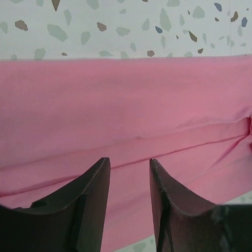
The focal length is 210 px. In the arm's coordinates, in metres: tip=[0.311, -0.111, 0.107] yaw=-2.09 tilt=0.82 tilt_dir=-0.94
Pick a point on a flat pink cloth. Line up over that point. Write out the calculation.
Flat pink cloth: pixel (127, 100)
Going straight down, the gripper lands at: (97, 140)
Error right in the image: about 0.036 m
Error up in the image: about 0.047 m
Image right, in the arm's axes = (cos(yaw), sin(yaw)) = (cos(-2.09), sin(-2.09)) = (-0.496, -0.868)
Image up, in the arm's axes = (-sin(yaw), cos(yaw)) = (0.868, -0.496)
Move = error right * image right + error up * image up = 0.036 * (-0.496, -0.868) + 0.047 * (0.868, -0.496) = (0.023, -0.055) m
New position = tip + move = (0.311, -0.111) + (0.023, -0.055) = (0.334, -0.166) m
Length of the move = sqrt(0.023^2 + (-0.055)^2) = 0.060 m
Lined up already (within 0.02 m)? 0.060 >= 0.02, so no
